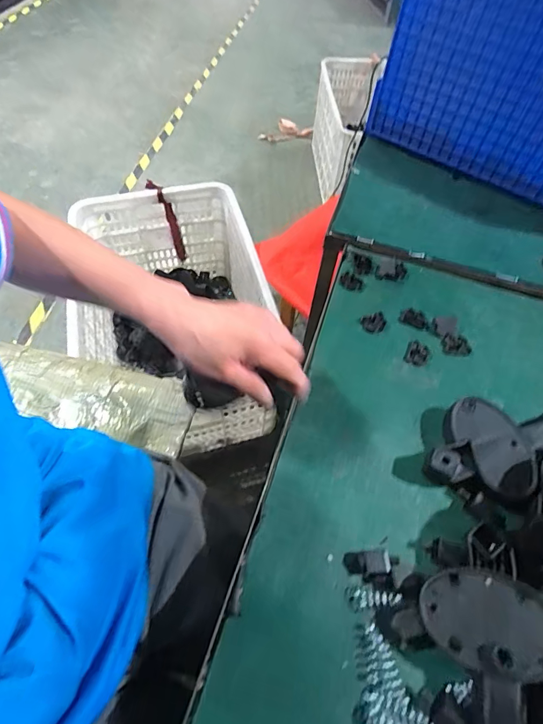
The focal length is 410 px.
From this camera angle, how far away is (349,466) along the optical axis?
0.427 metres

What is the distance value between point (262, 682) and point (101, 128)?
2.043 metres

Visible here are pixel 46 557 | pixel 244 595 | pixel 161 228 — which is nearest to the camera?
pixel 46 557

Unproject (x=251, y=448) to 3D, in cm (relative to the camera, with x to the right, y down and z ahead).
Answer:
(-5.5, 22.6, 111.9)

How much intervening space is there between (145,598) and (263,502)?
0.139 meters

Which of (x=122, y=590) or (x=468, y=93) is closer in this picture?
(x=122, y=590)

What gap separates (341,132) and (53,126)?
1.296m

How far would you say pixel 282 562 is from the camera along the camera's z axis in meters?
0.388

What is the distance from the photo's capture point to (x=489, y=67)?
1.672ft

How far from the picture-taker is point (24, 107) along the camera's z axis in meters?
1.692

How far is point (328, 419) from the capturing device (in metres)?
0.448

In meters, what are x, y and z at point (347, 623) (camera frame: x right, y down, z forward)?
(0.062, 0.215, 0.364)

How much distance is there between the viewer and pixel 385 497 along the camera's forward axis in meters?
0.413

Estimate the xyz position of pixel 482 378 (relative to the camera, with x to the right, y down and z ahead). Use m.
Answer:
(0.242, 0.016, 0.475)

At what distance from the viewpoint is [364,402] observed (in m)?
0.457

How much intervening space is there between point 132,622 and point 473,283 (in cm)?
54.0

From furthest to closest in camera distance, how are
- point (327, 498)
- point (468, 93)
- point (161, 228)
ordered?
point (161, 228)
point (468, 93)
point (327, 498)

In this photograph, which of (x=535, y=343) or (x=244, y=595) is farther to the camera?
(x=535, y=343)

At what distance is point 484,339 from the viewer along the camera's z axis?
49.4 centimetres

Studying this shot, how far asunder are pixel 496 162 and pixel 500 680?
2.066ft

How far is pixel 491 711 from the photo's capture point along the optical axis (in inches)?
12.27

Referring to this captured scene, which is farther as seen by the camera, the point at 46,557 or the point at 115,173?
the point at 115,173

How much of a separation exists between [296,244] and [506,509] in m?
0.731
